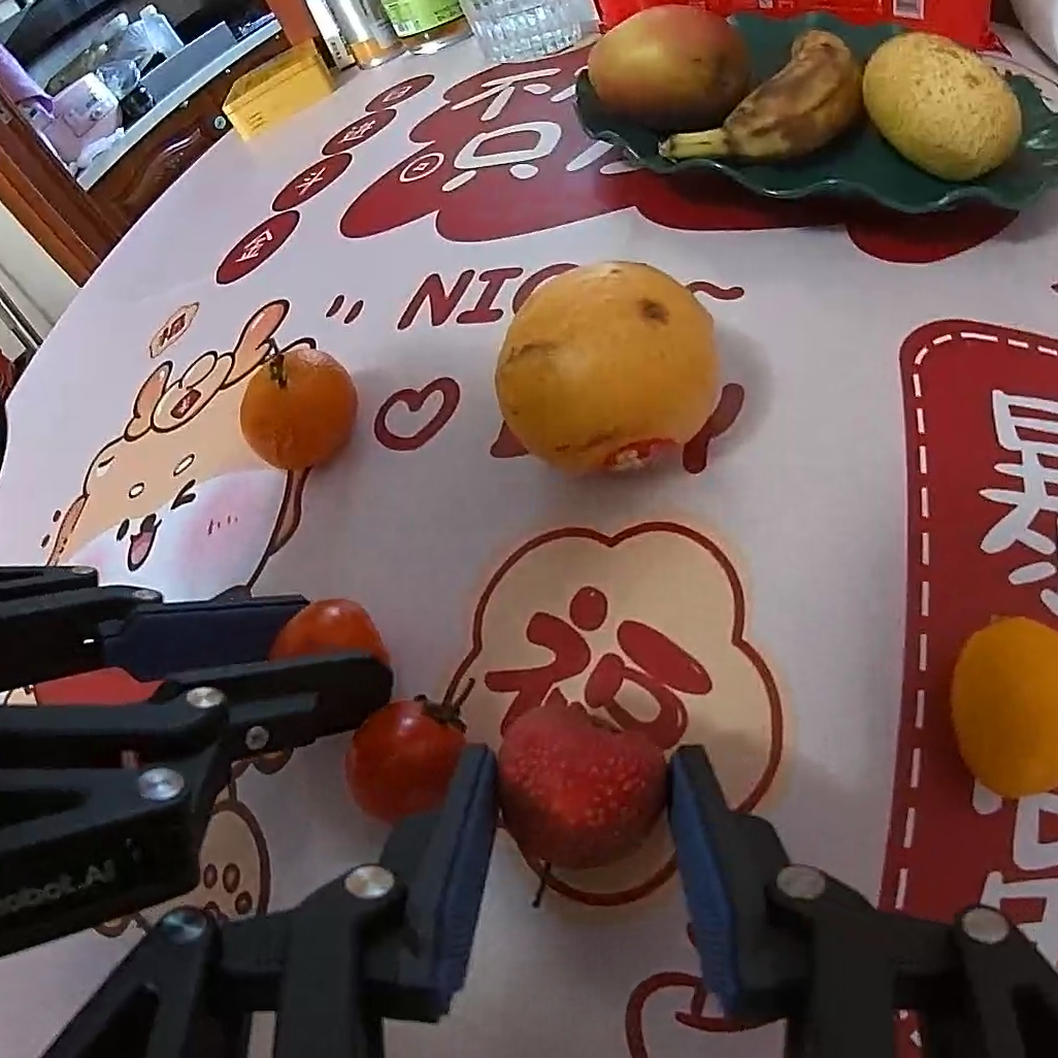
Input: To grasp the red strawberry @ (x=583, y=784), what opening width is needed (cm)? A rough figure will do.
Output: 3
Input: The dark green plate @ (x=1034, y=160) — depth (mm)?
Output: 159
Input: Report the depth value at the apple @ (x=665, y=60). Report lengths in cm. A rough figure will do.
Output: 18
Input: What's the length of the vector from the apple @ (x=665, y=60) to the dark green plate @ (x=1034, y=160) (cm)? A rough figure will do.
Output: 16
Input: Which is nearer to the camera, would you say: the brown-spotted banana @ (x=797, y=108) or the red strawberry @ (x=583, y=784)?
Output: red strawberry
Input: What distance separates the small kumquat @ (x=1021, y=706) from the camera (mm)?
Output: 96
